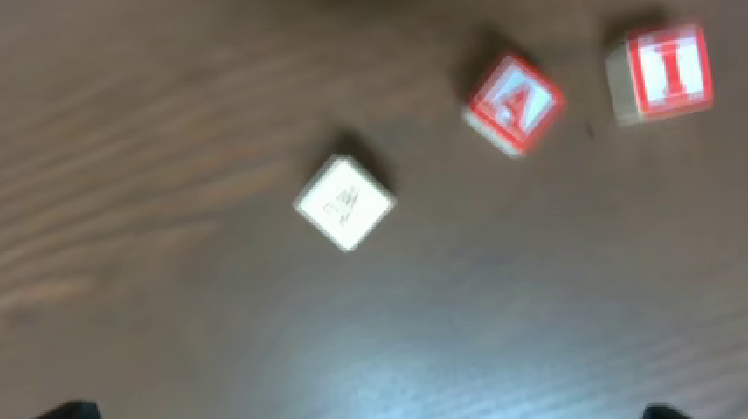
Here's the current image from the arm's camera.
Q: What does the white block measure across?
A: The real width of the white block is roughly 0.034 m.
